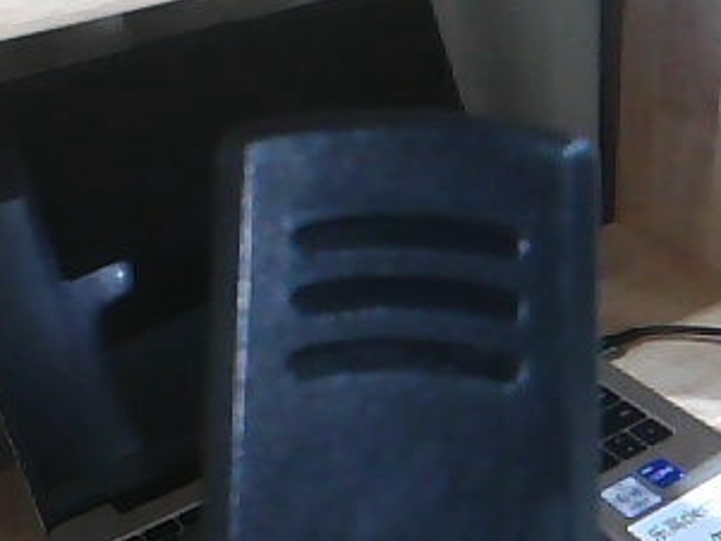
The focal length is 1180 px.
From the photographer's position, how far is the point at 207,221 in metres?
0.595

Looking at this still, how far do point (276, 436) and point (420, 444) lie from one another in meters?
0.011

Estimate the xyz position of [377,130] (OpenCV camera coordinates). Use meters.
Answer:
(0.001, -0.011, 0.090)

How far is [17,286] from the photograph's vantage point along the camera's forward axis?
1.864 ft

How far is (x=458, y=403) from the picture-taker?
3.43 inches

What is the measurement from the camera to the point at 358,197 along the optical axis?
8.9 centimetres

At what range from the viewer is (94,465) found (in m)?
0.588

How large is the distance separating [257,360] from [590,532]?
0.029 m

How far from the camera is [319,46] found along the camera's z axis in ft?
2.152

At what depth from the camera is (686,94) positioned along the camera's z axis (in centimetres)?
76.3

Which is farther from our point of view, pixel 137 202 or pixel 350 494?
pixel 137 202

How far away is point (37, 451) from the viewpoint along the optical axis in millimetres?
577

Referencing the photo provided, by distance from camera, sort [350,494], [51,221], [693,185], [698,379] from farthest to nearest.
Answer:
[693,185] > [698,379] > [51,221] > [350,494]

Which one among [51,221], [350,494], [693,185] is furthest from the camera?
[693,185]

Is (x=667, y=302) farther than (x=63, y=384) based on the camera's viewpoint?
Yes

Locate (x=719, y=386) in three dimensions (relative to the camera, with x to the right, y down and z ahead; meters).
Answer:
(0.204, 0.066, 0.663)

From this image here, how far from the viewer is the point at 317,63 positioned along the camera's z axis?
25.74 inches

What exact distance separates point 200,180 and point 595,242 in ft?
1.699

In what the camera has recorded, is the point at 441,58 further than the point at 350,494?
Yes

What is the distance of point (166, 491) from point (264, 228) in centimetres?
53.6

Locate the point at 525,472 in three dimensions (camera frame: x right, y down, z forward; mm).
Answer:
(12, 15, 87)

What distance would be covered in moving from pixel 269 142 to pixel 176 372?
52.5 centimetres

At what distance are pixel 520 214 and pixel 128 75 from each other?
0.534 metres
